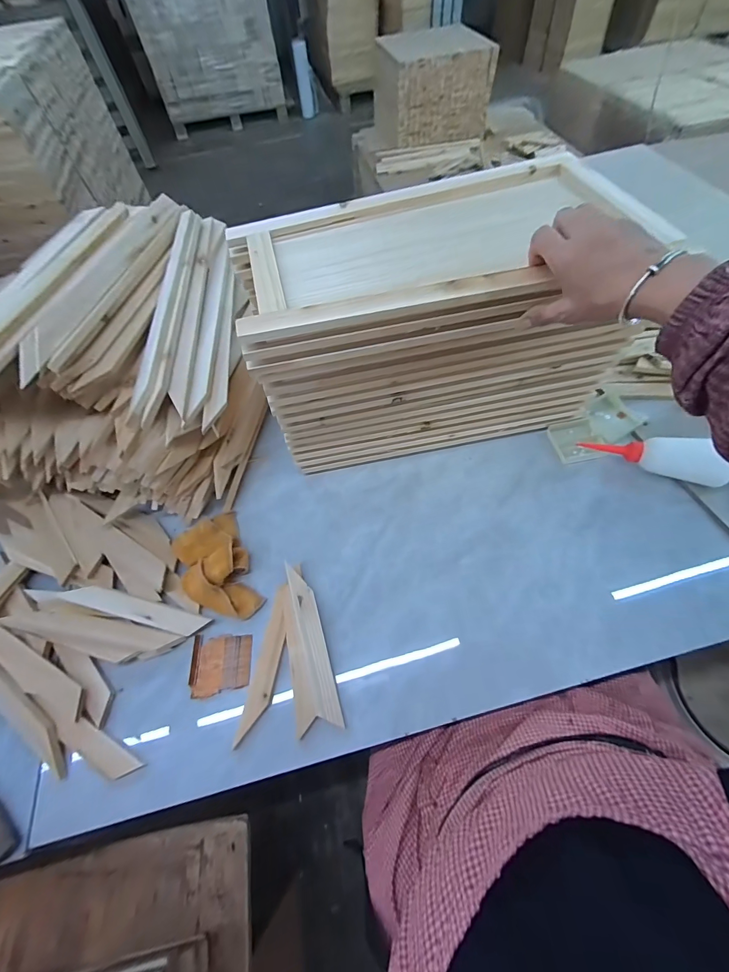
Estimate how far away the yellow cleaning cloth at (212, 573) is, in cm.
49.9
